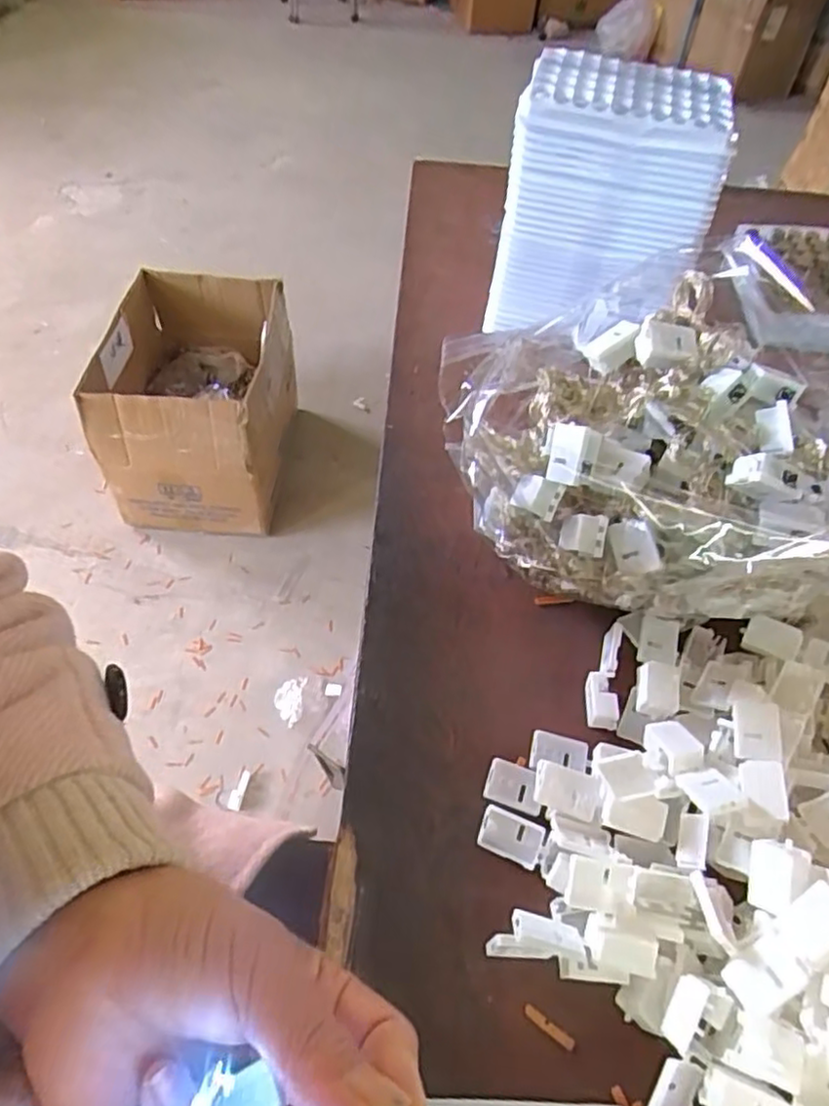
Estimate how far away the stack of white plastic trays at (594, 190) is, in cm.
47.8
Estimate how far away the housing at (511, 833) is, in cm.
30.2
